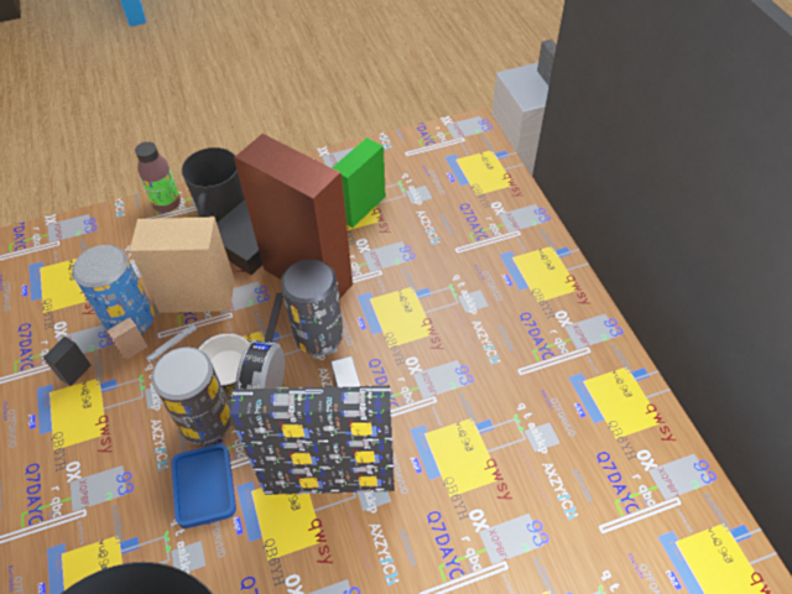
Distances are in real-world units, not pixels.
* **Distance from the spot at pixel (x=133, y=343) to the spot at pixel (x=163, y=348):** 0.039 metres
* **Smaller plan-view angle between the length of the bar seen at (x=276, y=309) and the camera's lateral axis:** 84°
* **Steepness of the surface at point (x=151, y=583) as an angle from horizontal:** 88°
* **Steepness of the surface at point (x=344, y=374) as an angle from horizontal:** 0°
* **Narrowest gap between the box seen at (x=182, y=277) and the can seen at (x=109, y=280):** 0.006 metres
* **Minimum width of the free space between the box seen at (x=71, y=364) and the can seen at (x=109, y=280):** 0.045 metres
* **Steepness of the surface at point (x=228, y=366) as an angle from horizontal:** 0°
